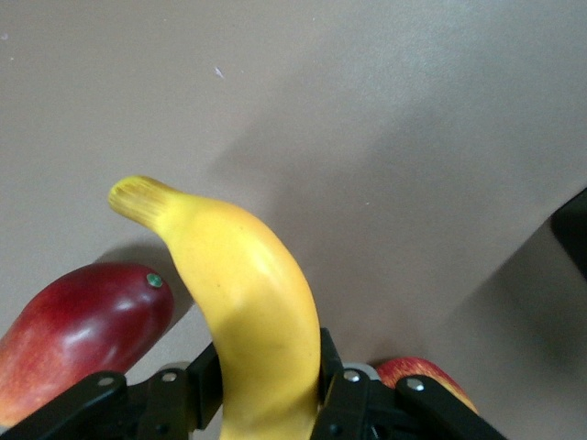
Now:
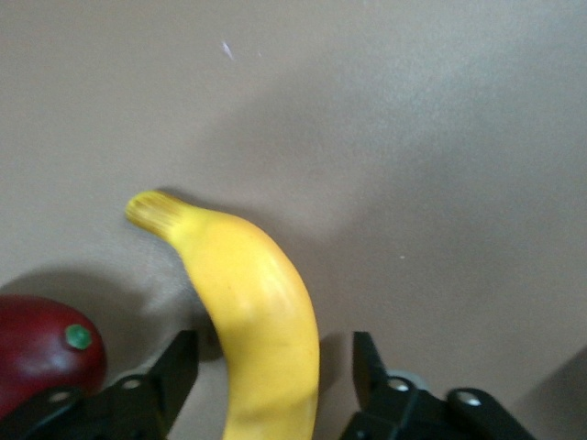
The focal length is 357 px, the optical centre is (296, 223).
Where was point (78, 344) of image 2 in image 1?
[155, 284]
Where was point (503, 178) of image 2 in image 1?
[438, 133]
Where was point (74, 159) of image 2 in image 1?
[126, 167]
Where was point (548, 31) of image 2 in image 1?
[459, 14]
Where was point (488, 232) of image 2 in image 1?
[431, 175]
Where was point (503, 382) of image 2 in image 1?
[457, 285]
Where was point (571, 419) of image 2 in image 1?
[510, 304]
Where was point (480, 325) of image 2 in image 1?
[433, 245]
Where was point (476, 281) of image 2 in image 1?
[426, 213]
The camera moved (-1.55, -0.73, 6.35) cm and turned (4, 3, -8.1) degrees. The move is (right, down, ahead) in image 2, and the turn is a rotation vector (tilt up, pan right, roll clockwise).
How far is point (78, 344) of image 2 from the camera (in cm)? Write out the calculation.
Same point in image 1: (155, 284)
Lens distortion: small
Without the rotation = (155, 284) rotated by (-4, -3, 8.1) degrees = (122, 289)
Shift in y = 289 - 344 = -55 px
Pixels from centre = 289 - 223 = 66 px
Depth = (focal length * move down - pixels from centre * move ahead) / shift = (357 * (-0.73) - 66 * 6.35) / (-55) = (-260.61 - 419.1) / (-55) = -679.71 / (-55) = 12.4 cm
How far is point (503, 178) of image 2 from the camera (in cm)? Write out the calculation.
Same point in image 1: (438, 133)
Lens distortion: small
Without the rotation = (438, 133) rotated by (-4, -3, 8.1) degrees = (424, 179)
Shift in x = 424 - 503 = -79 px
Pixels from centre = 424 - 296 = 128 px
Depth = (focal length * move right - pixels from centre * move ahead) / shift = (357 * (-1.55) - 128 * 6.35) / (-79) = (-553.35 - 812.8) / (-79) = -1366.15 / (-79) = 17.3 cm
